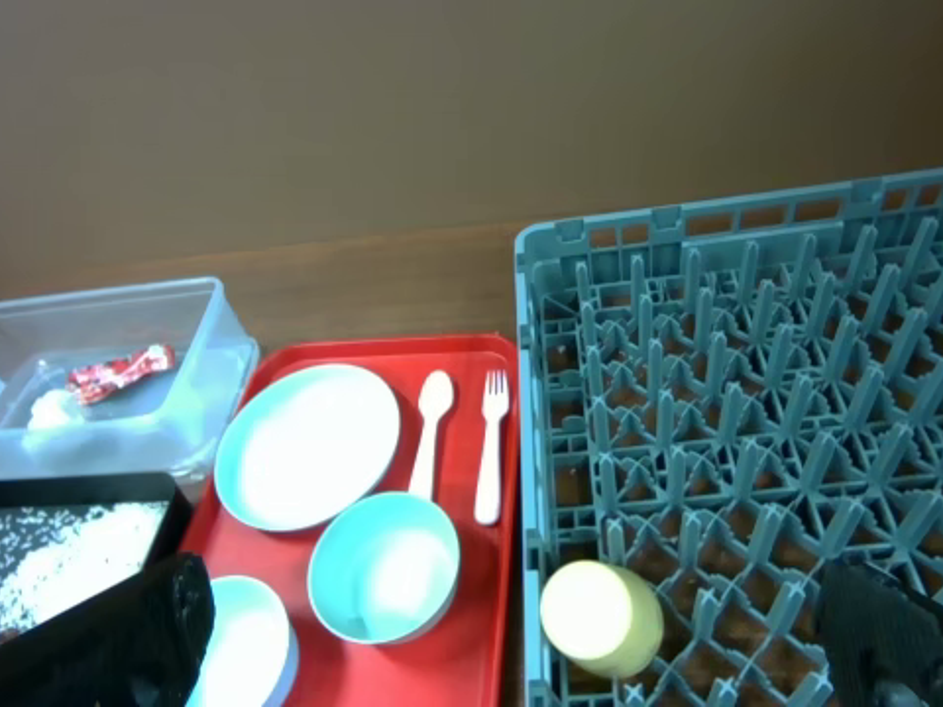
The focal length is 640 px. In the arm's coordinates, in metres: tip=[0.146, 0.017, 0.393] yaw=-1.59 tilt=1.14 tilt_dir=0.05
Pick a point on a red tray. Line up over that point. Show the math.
Red tray: at (439, 670)
Where the gripper would land: below the image
Gap right in the image ≈ -0.118 m
Gap up in the image ≈ 0.090 m
Image right, in the arm's axes = (cos(yaw), sin(yaw)) = (cos(-1.59), sin(-1.59)) = (-0.019, -1.000)
Image up, in the arm's axes = (-sin(yaw), cos(yaw)) = (1.000, -0.019)
Move = gap right × image right + gap up × image up = -0.118 × (-0.019, -1.000) + 0.090 × (1.000, -0.019) = (0.092, 0.116) m
Target = tip + move = (0.146, 0.017) + (0.092, 0.116) = (0.238, 0.133) m
Length of the move = √(0.092² + 0.116²) = 0.148 m
Lined up before the move (within 0.02 m)? 0.148 ≥ 0.02, so no
